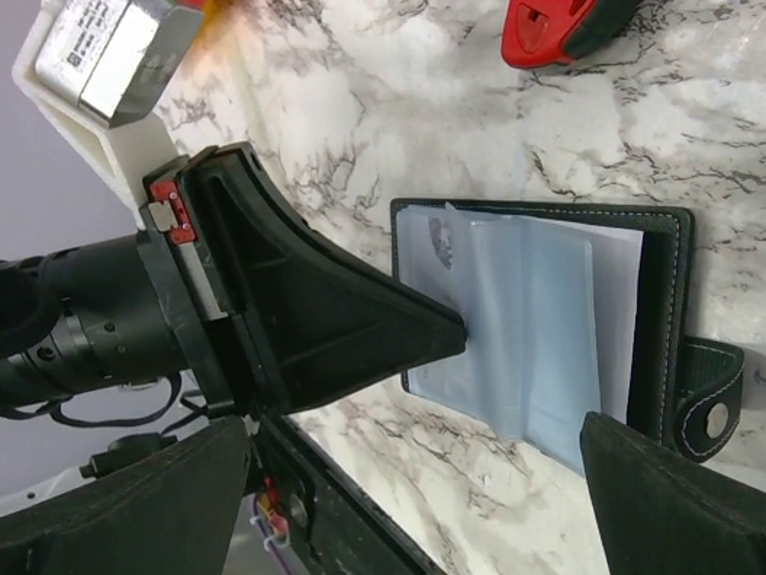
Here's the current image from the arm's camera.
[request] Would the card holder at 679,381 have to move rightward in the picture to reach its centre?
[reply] No.
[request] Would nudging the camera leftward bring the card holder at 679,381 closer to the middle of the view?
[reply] No.
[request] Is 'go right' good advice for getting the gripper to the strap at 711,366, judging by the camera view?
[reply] Yes.
